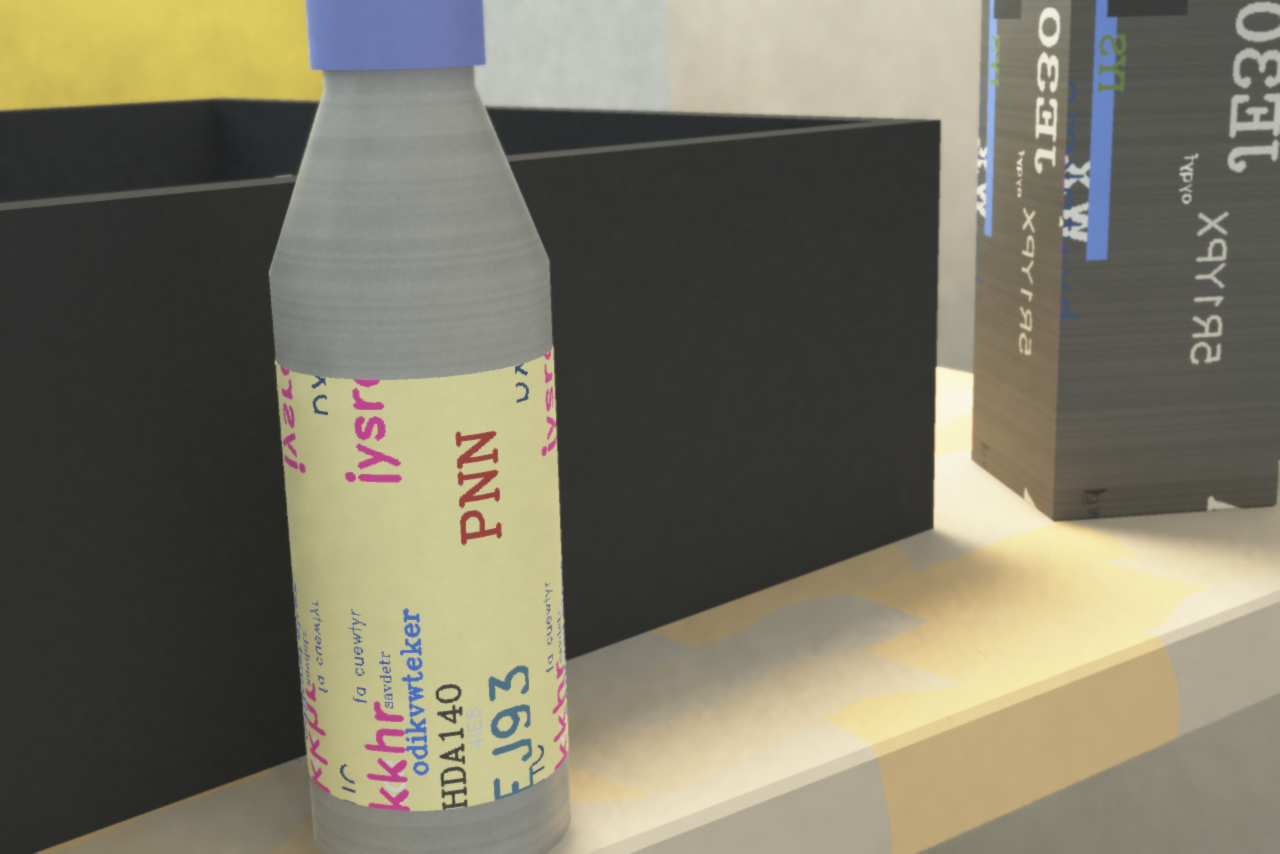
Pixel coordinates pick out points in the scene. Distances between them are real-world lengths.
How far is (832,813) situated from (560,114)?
0.297 m

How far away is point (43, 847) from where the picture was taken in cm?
31.2

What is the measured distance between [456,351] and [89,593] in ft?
0.304

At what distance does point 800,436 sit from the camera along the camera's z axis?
0.445 metres

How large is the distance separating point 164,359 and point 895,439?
22.9 centimetres

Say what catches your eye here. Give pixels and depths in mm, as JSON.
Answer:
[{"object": "bottle", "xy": [420, 451], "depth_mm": 276}]

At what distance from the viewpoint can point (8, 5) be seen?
1012 mm

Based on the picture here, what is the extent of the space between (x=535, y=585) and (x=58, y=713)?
96 millimetres

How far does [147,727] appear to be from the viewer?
32.3 centimetres

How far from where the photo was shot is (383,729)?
289 mm

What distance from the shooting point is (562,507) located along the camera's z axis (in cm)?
38.9

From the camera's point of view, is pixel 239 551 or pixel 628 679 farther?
pixel 628 679

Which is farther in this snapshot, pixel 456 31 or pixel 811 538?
pixel 811 538

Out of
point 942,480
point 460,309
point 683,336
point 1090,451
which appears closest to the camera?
point 460,309

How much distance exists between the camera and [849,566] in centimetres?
46.1

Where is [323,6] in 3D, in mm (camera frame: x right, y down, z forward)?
(-52, -69, 272)

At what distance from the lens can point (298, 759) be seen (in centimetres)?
34.8

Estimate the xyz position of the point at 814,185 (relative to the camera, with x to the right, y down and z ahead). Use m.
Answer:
(0.046, -0.063, 0.432)
